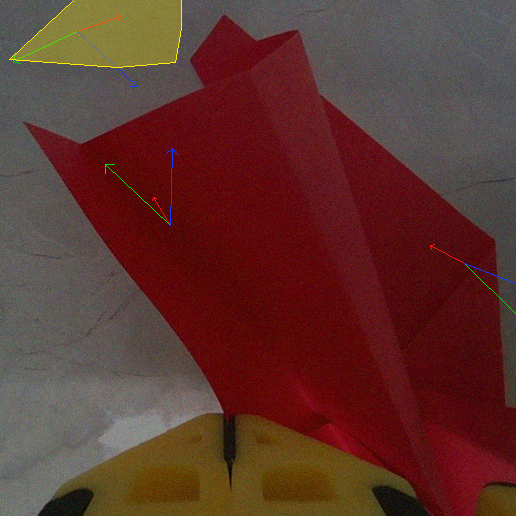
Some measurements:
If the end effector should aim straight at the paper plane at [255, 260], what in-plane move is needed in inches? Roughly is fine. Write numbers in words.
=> right zero inches; up one inch
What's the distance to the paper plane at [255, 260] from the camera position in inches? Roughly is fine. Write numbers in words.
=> four inches
